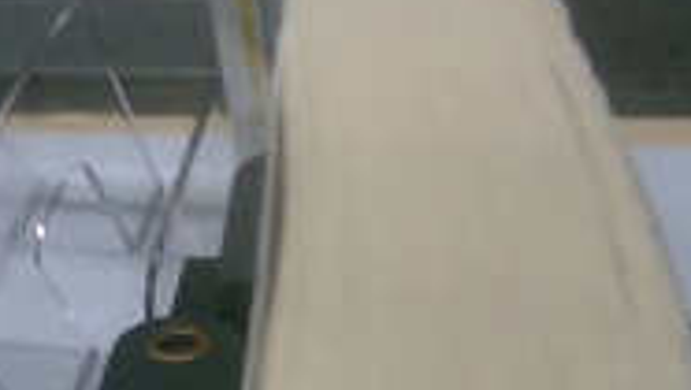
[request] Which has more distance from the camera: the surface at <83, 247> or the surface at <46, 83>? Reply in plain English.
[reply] That's the surface at <83, 247>.
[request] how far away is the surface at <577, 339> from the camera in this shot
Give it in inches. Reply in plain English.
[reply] Somewhere near 2.5 inches.
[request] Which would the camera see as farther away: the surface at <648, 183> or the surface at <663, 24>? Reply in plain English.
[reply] The surface at <663, 24> sits farther back.
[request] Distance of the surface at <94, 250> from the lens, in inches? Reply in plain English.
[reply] 15.6 inches or so.
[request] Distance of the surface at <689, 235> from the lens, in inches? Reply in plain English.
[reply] Maybe 14.3 inches.
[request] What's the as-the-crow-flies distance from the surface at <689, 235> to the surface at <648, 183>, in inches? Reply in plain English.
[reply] Looks like 1.3 inches.
